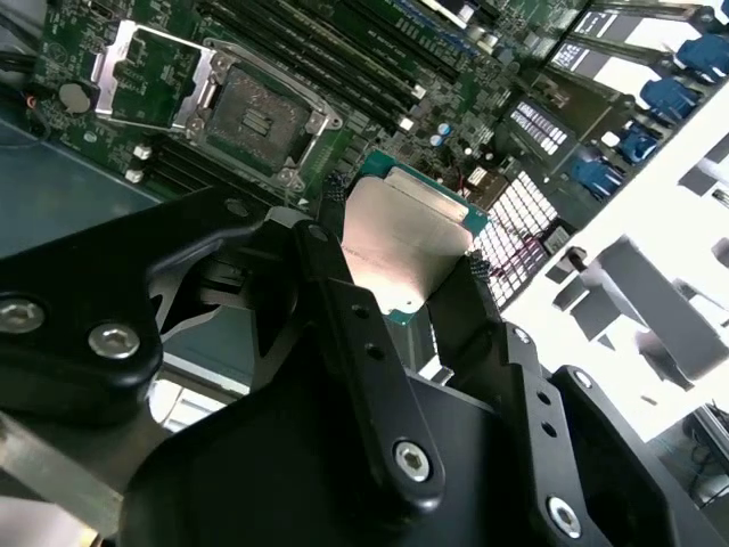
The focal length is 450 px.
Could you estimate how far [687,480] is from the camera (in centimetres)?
195.2

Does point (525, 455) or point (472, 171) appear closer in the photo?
point (525, 455)

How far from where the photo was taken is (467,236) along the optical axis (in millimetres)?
144

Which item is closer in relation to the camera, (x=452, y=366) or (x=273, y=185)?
(x=452, y=366)

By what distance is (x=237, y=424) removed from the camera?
6.3cm

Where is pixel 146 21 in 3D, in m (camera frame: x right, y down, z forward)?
(-0.137, -0.159, 0.284)

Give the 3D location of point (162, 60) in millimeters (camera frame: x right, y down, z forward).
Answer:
(-132, -139, 296)

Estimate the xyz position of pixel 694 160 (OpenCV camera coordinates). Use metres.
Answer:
(0.129, -0.043, 0.174)

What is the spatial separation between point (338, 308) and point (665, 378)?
0.449 metres

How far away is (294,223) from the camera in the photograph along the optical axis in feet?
0.389

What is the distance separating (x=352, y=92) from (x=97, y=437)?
28.4 cm

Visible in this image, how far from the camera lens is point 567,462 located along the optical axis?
3.08 inches

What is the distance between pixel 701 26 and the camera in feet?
0.622

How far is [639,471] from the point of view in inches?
3.40

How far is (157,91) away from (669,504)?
1.120ft

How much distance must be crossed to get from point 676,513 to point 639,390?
47.6 centimetres

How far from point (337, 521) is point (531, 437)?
39 mm

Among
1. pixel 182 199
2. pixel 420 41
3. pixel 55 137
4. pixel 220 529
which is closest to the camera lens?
pixel 220 529

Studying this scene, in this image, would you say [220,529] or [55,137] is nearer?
[220,529]

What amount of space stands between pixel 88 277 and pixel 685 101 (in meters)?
0.222

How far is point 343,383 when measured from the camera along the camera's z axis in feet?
0.233

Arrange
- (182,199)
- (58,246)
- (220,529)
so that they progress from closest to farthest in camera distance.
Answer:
(220,529)
(58,246)
(182,199)

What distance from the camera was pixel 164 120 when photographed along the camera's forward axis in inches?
12.45
